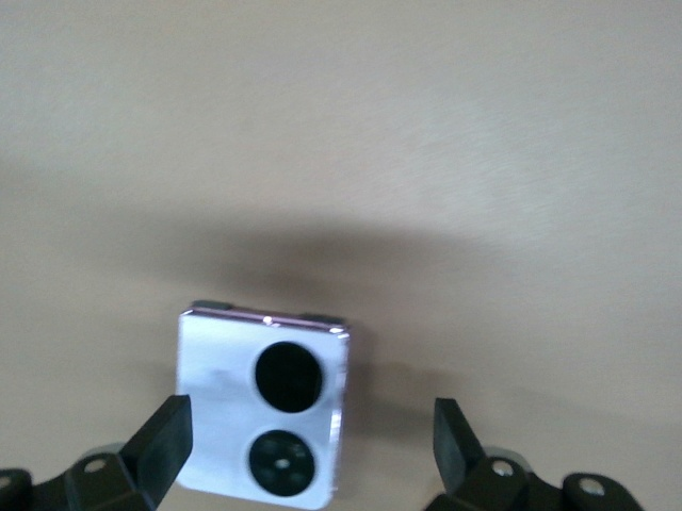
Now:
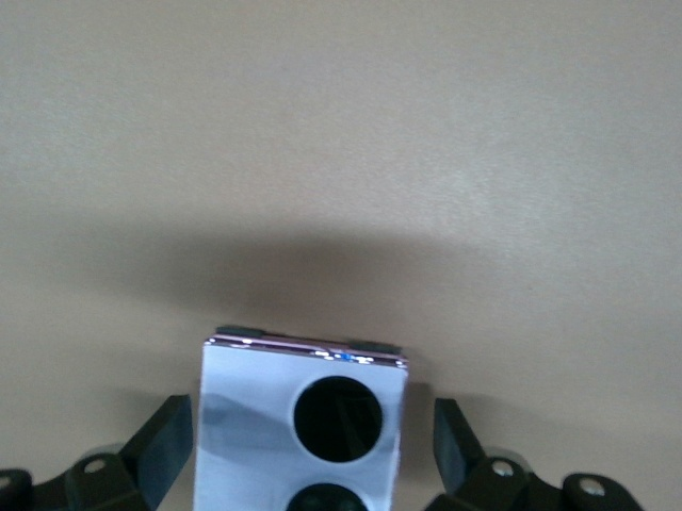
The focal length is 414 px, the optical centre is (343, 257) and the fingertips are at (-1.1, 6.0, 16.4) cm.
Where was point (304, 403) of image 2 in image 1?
[261, 364]
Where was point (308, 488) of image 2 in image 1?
[265, 434]
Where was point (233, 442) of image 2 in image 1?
[204, 397]
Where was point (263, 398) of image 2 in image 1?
[227, 360]
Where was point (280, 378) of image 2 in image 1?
[240, 343]
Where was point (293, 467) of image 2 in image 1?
[252, 417]
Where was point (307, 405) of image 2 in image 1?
[264, 366]
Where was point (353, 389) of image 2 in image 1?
[301, 353]
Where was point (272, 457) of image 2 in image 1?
[234, 408]
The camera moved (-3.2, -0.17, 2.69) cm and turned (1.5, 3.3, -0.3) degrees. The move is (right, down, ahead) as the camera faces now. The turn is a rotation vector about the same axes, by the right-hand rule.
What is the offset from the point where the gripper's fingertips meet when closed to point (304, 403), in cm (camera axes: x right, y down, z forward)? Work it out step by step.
In image 1: (261, 364)
Lens distortion: small
Without the rotation = (261, 364) rotated by (-1.5, -3.3, 0.3) degrees = (235, 377)
Parallax in x = 235 - 304 = -69 px
Pixels from centre = 235 - 343 = -108 px
Depth = (focal length × move right - pixels from centre × move ahead) / parallax = (414 × (-3.2) - (-108) × 2.69) / (-69) = (-1324.8 - (-290.52)) / (-69) = -1034.28 / (-69) = 15.0 cm
Right of the camera = (x - centre x) × depth / focal length = (304 - 343) × 15.0 / 414 = -1.4 cm
Down from the camera = (y - centre y) × depth / focal length = (403 - 257) × 15.0 / 414 = 5.3 cm
Offset = (right, down, depth) - fingertips = (-1.4, 5.3, 15.0) - (-1.1, 6.0, 16.4) = (-0.3, -0.7, -1.4) cm
Would the fingertips close on that exact spot? yes
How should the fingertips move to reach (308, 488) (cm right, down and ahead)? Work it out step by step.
In image 1: (265, 434)
Lens distortion: small
Without the rotation = (265, 434) rotated by (-1.5, -3.3, 0.3) degrees = (238, 449)
Parallax in x = 238 - 308 = -70 px
Pixels from centre = 238 - 343 = -105 px
Depth = (focal length × move right - pixels from centre × move ahead) / parallax = (414 × (-3.2) - (-105) × 2.69) / (-70) = (-1324.8 - (-282.45)) / (-70) = -1042.35 / (-70) = 14.9 cm
Right of the camera = (x - centre x) × depth / focal length = (308 - 343) × 14.9 / 414 = -1.3 cm
Down from the camera = (y - centre y) × depth / focal length = (488 - 257) × 14.9 / 414 = 8.3 cm
Offset = (right, down, depth) - fingertips = (-1.3, 8.3, 14.9) - (-1.1, 6.0, 16.4) = (-0.2, 2.3, -1.5) cm
Would the fingertips close on that exact spot? no
